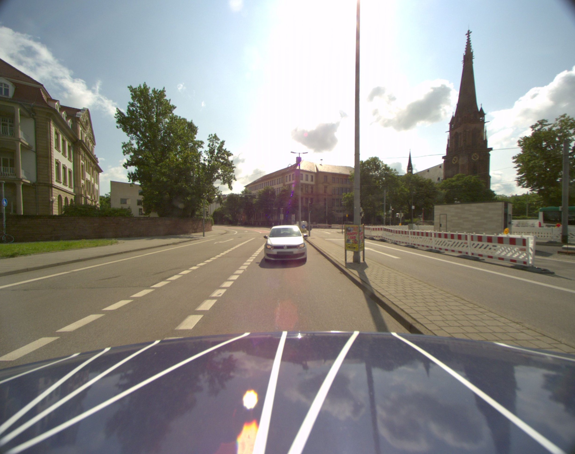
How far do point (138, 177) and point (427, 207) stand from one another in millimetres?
66289

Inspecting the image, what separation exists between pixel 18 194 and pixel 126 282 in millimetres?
29490

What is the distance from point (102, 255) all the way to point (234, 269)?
349 inches

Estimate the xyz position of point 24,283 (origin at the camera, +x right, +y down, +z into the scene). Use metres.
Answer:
(-8.16, 1.75, 6.51)

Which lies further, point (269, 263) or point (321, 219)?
point (321, 219)

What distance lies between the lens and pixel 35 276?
7413 mm

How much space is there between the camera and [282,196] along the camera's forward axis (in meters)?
64.4

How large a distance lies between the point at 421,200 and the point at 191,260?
66.6m

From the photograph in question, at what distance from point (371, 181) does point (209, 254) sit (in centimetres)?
5698

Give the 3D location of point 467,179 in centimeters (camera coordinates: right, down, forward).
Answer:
(6267, -1654, 7441)

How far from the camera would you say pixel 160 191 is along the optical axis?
96.1ft

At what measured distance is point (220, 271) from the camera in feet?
24.8

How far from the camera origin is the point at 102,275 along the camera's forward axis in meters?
7.22

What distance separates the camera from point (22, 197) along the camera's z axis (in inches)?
893

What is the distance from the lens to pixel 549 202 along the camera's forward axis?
38.1m

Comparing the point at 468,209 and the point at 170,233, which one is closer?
the point at 468,209

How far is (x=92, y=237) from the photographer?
20020mm

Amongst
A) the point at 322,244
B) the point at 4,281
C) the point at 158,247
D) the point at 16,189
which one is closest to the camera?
the point at 4,281

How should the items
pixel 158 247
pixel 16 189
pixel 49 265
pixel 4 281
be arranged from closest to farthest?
1. pixel 4 281
2. pixel 49 265
3. pixel 158 247
4. pixel 16 189

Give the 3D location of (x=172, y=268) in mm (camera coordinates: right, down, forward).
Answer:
(-4505, 1617, 8300)

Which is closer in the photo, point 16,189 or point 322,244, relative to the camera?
point 322,244

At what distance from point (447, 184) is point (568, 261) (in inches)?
3203

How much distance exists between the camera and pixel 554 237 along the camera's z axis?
1513 cm
